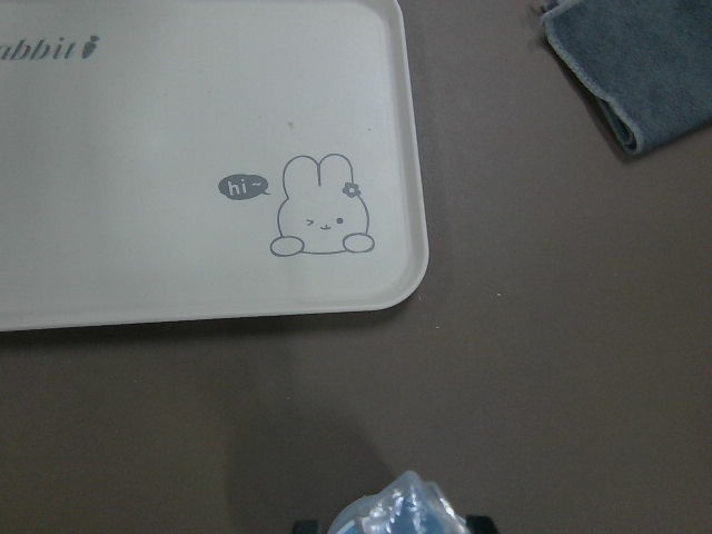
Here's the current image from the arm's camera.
Straight-line distance, the surface at x=274, y=442 to the surface at x=122, y=81: 23cm.
From the viewpoint of this photo, the surface at x=164, y=401 is 27cm away.
The surface at x=125, y=334 sits 28cm from the camera.
The camera sees the surface at x=567, y=465 at a depth of 28cm.
